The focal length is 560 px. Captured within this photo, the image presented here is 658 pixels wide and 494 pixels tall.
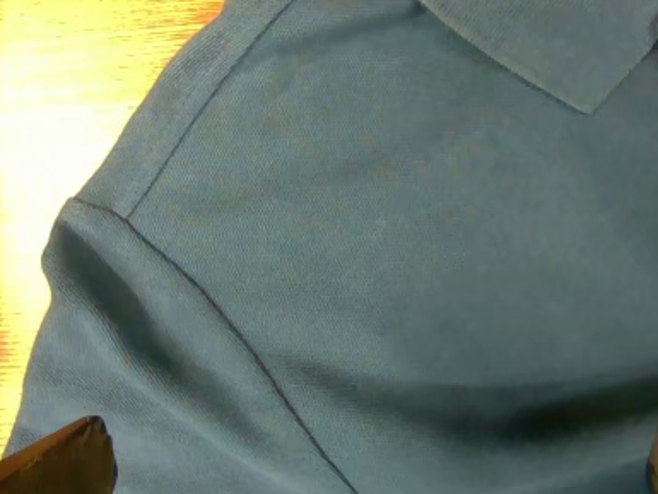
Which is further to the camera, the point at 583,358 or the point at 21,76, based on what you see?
the point at 21,76

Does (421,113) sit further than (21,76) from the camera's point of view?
No

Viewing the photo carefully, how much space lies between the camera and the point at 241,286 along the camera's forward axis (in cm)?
20.7

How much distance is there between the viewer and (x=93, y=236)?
0.21 meters

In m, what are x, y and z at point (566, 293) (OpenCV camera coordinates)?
(0.084, 0.016, 0.189)

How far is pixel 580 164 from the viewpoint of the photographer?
7.20 inches

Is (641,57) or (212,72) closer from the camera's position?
(641,57)

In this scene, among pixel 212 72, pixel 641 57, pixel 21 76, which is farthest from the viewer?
pixel 21 76

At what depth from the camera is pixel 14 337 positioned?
0.23 meters

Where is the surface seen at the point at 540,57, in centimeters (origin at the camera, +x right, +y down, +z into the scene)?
(7.1, -6.3, 17.8)

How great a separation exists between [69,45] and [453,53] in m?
0.14

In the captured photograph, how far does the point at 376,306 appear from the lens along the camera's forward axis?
7.85 inches

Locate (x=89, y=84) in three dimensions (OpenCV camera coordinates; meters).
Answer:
(-0.089, -0.061, 0.219)

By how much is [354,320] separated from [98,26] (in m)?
0.15

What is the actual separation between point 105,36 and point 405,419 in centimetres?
18.1

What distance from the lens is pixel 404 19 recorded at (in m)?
0.19

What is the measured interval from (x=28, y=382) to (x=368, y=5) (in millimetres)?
188

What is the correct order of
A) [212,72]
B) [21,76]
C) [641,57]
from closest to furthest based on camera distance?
1. [641,57]
2. [212,72]
3. [21,76]

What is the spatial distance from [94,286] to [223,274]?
46mm

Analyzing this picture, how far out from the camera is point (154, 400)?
209mm

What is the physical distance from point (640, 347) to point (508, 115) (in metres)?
0.10

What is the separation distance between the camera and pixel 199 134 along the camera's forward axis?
20.0 cm

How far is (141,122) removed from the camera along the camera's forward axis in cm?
20.5
